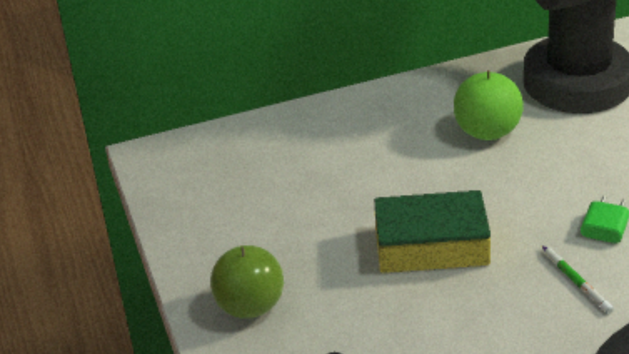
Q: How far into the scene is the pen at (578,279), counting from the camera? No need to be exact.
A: 1.1 m
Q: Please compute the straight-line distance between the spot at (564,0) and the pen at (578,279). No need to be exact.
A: 0.3 m
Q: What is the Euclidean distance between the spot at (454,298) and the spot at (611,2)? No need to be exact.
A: 0.4 m
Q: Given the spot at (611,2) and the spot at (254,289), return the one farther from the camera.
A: The spot at (611,2)
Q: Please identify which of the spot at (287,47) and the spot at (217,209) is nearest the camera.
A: The spot at (217,209)
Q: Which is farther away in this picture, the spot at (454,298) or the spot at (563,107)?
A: The spot at (563,107)
